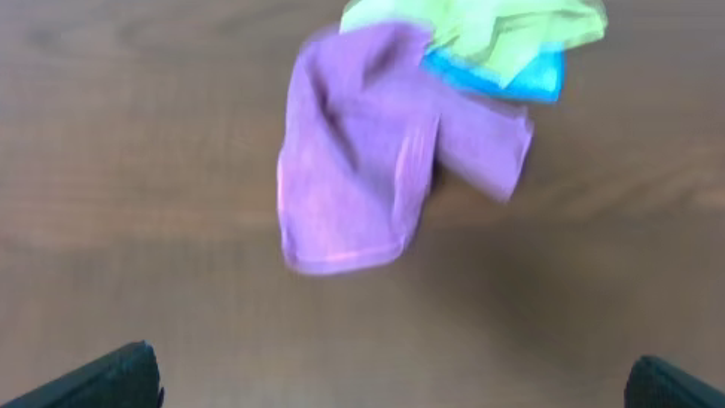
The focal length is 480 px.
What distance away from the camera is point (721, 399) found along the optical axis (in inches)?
2.76

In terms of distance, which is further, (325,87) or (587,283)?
(325,87)

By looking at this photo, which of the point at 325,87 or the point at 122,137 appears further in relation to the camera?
the point at 122,137

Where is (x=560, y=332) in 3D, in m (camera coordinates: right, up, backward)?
(0.144, -0.094, -0.341)

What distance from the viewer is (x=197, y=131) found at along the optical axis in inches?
17.72

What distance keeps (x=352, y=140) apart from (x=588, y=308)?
22.6 centimetres

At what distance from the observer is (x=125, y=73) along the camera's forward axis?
1.615ft

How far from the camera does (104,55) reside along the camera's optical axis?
507 millimetres

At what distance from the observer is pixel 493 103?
0.445 metres

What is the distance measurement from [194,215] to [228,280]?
6.9 cm

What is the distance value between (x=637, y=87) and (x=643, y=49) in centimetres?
5.4

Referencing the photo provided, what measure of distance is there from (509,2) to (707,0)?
0.278 metres

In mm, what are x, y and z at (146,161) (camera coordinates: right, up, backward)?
(-190, 37, -437)

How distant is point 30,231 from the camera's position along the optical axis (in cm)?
40.8

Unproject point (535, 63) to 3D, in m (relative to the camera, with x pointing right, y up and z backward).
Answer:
(0.157, 0.128, -0.431)

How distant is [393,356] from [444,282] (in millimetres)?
68

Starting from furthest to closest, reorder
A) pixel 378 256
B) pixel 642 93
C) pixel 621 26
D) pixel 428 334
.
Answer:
pixel 621 26, pixel 642 93, pixel 378 256, pixel 428 334

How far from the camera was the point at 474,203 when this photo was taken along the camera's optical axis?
397 mm

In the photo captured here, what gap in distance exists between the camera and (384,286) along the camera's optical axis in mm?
367

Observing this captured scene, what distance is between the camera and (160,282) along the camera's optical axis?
37.9cm

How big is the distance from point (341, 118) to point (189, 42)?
0.700ft

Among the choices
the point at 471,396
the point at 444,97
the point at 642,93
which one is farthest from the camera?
the point at 642,93
